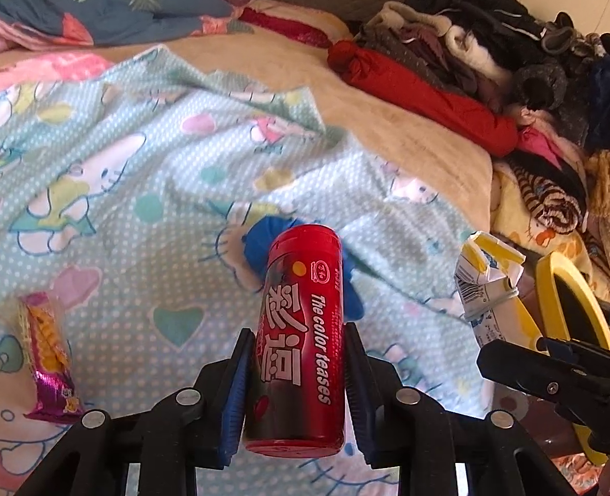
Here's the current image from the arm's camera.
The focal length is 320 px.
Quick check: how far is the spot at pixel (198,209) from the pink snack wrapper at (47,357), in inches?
5.9 in.
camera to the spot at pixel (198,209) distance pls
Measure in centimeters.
22.3 cm.
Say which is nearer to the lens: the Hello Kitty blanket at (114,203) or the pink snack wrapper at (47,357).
The pink snack wrapper.
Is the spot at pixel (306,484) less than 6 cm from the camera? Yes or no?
No.
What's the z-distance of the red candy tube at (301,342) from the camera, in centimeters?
9.7 cm.
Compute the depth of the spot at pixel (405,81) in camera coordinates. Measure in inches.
25.1 in.
